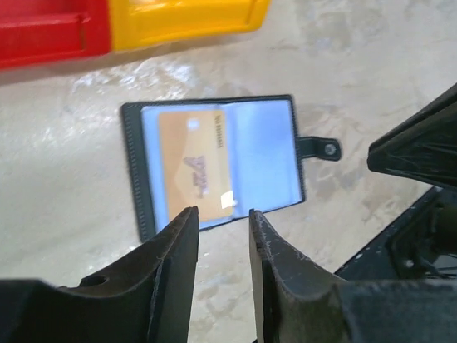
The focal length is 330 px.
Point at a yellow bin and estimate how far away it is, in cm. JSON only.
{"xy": [154, 17], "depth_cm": 19.8}
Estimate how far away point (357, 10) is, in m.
0.362
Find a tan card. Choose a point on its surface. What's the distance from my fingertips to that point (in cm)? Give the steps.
Where the fingertips would meet: at (222, 215), depth ≈ 14.8 cm
Tan card: at (194, 136), depth ≈ 24.9 cm
Forward = object depth - fingertip depth = 24.9 - 14.8 = 10.1 cm
Right of the fingertips ≈ -2.7 cm
Down from the fingertips ≈ -4.4 cm
Distance = √(forward² + right² + down²) = √(10.1² + (-2.7)² + (-4.4)²) = 11.3 cm
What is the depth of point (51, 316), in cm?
3.7
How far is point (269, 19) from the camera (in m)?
0.298
